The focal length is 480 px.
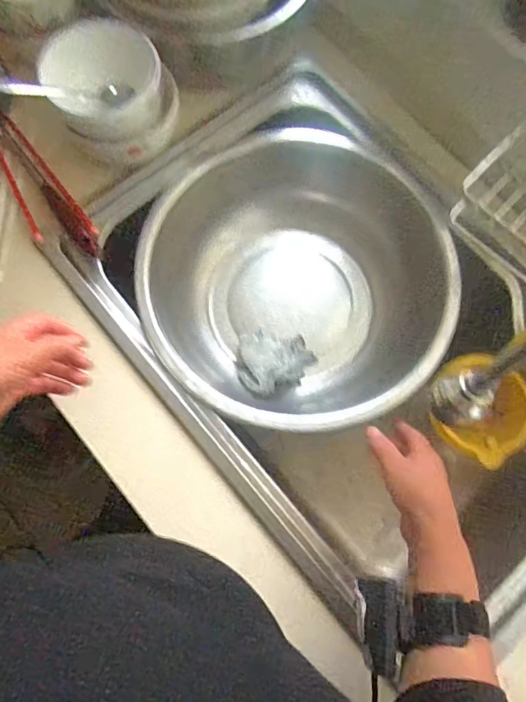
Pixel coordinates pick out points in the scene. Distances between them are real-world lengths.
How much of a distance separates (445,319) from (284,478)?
32.3 cm

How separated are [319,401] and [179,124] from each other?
40.6cm

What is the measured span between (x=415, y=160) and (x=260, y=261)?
0.246 meters

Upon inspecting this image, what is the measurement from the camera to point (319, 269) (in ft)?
2.323

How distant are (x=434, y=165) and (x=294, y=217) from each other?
0.195 meters

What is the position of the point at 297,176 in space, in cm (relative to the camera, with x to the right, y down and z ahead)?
(4.7, -23.8, 66.0)

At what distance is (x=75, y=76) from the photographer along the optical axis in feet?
1.761

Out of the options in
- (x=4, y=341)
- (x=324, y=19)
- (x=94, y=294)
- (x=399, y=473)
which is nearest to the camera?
(x=4, y=341)

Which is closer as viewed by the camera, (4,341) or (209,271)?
(4,341)

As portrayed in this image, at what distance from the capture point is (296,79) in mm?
660

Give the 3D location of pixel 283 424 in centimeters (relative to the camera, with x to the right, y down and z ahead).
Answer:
(2.4, 8.6, 56.4)

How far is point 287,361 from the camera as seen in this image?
24.74 inches

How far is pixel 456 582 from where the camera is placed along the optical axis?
1.263 feet

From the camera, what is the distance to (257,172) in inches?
25.68

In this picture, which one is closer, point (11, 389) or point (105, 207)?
point (11, 389)

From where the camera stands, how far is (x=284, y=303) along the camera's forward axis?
0.703 metres

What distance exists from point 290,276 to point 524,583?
1.528 ft

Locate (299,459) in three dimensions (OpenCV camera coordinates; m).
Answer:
(0.055, 0.160, 0.715)

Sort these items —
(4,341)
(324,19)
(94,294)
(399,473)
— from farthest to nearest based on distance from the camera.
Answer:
(324,19), (94,294), (399,473), (4,341)

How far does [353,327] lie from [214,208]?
0.255 meters

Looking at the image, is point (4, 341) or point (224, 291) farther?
point (224, 291)

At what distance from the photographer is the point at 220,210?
2.178 ft

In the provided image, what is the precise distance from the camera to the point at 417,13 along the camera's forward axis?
57.6 cm
